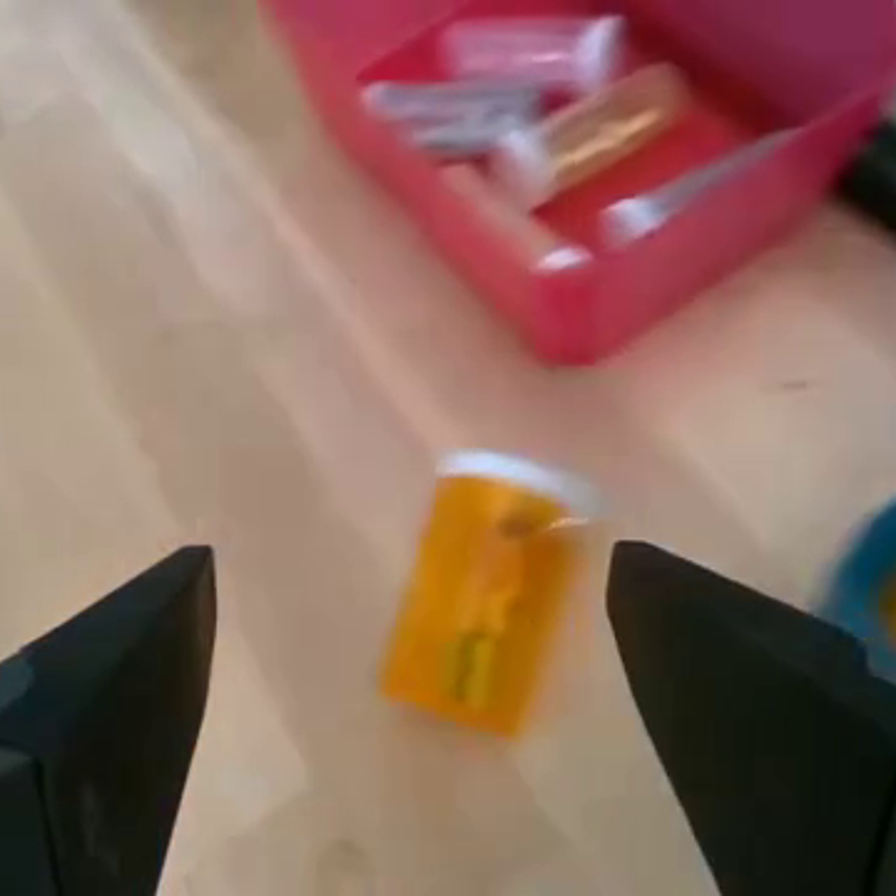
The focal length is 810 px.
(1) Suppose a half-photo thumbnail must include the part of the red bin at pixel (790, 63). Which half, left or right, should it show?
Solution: right
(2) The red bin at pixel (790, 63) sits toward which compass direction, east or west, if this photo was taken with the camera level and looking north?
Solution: east
